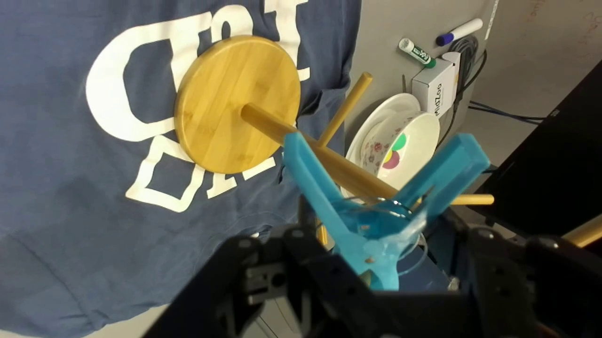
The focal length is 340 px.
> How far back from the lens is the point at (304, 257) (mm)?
Somewhere near 107 mm.
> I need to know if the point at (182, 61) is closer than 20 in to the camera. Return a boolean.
True
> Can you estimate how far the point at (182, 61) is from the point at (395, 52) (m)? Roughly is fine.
Looks like 0.37 m.
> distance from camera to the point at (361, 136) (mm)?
About 584 mm.
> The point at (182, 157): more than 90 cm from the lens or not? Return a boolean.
False
